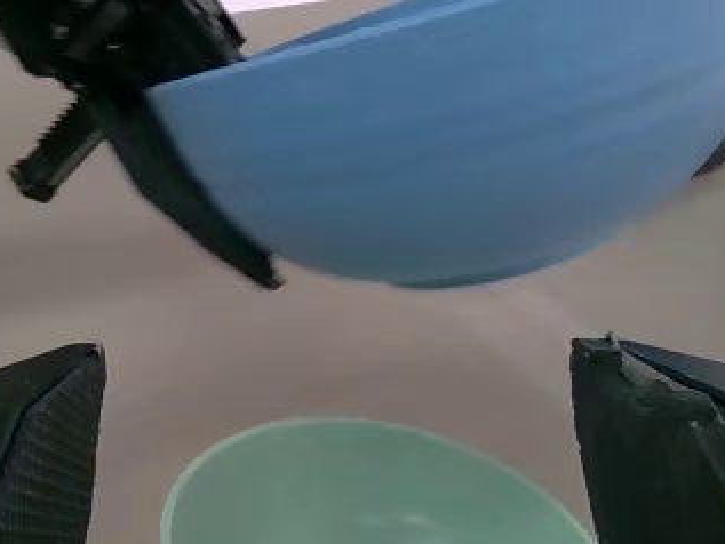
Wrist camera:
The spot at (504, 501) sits 32 cm from the camera.
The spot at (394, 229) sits 19 cm from the camera.
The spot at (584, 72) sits 17 cm from the camera.
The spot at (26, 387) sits 8 cm from the camera.
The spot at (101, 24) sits 20 cm from the camera.
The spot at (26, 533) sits 7 cm from the camera.
